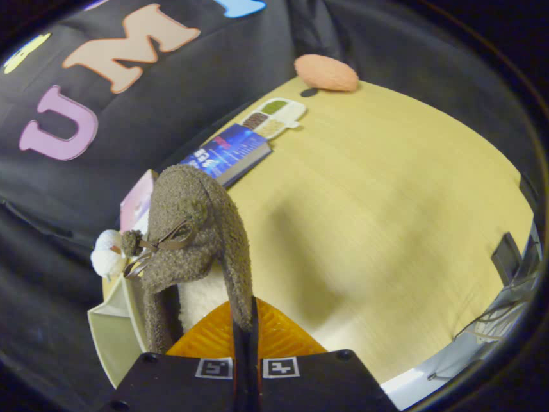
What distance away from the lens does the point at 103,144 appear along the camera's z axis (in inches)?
20.19

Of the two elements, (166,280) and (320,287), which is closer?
(166,280)

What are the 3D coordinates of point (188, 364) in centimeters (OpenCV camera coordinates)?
(-3.1, 7.0, 5.4)

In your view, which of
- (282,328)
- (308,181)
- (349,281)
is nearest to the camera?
(282,328)

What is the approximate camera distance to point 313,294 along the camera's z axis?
0.256m

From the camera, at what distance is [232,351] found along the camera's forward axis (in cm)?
7.4

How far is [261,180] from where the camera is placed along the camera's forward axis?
0.419 meters

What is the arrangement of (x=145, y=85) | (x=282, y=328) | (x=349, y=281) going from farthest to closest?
(x=145, y=85), (x=349, y=281), (x=282, y=328)

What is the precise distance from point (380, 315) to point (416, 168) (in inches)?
10.16

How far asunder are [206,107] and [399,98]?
0.593 m

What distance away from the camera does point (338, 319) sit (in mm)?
222

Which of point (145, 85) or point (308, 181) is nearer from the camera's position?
point (308, 181)

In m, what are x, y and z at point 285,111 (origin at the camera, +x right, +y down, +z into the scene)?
(0.035, -0.281, 0.496)

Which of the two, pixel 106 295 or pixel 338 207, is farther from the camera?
pixel 106 295

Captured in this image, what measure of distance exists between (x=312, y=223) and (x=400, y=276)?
15.8 centimetres

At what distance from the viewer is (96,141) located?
0.488 meters

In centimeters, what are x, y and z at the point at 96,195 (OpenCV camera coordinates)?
(-69.1, -7.0, 60.7)

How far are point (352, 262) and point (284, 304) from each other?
11.6 cm

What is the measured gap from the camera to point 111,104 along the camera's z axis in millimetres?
438

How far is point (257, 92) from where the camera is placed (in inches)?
25.99

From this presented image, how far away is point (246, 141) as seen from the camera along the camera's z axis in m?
0.449

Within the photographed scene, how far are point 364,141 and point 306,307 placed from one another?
1.118ft

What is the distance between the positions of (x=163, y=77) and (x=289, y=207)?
60.4 centimetres
